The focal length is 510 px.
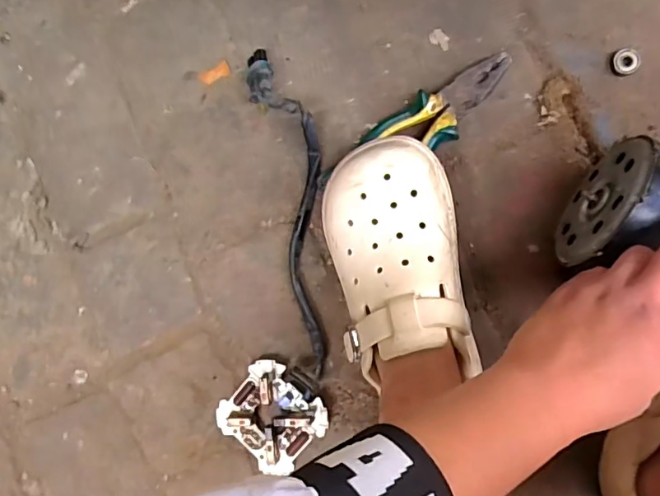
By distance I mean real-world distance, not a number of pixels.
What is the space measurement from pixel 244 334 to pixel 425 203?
220 mm

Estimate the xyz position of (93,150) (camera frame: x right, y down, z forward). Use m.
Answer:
(-0.229, -0.095, 0.493)

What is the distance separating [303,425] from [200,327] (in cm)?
13.3

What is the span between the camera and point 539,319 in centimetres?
32.2

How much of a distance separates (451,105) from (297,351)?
0.855 ft

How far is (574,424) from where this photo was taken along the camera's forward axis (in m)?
0.280

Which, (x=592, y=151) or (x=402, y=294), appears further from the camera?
(x=592, y=151)

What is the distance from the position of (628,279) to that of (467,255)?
15.7 centimetres

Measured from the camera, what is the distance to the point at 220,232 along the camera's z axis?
0.482 metres

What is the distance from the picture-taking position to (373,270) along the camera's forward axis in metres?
0.383

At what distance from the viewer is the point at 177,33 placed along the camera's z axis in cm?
48.5

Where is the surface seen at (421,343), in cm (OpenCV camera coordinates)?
(6.4, 6.6, 35.3)

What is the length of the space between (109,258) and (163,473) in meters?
0.216

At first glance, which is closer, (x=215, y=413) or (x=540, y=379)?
(x=540, y=379)

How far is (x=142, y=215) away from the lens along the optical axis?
489 mm

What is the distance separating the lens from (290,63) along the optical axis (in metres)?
0.471

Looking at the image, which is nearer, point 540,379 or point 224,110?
point 540,379

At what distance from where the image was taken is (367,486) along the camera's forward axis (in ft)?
0.698

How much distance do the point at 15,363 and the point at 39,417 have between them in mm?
60

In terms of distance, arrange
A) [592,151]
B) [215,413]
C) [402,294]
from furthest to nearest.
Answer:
[215,413], [592,151], [402,294]

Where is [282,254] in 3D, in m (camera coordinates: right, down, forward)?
(-0.044, 0.006, 0.476)

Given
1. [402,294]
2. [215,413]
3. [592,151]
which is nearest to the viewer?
[402,294]

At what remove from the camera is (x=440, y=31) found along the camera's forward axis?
0.455 m
